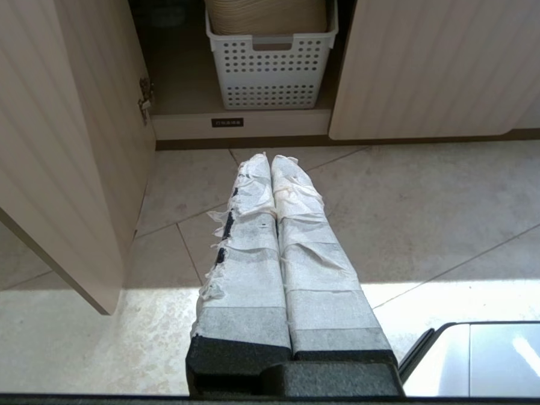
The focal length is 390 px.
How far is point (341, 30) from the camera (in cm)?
79.8
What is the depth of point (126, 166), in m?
0.720
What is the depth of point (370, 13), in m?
0.637
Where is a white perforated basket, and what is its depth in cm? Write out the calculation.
Location: (270, 77)
Opposite edges: (216, 67), (332, 47)
Apparent span = √((332 - 216)² + (67 - 47)²) = 118 px
True span ≈ 23.4 cm
Depth = focal length · true span / apparent span = 390 · 23.4 / 118 = 77.3 cm
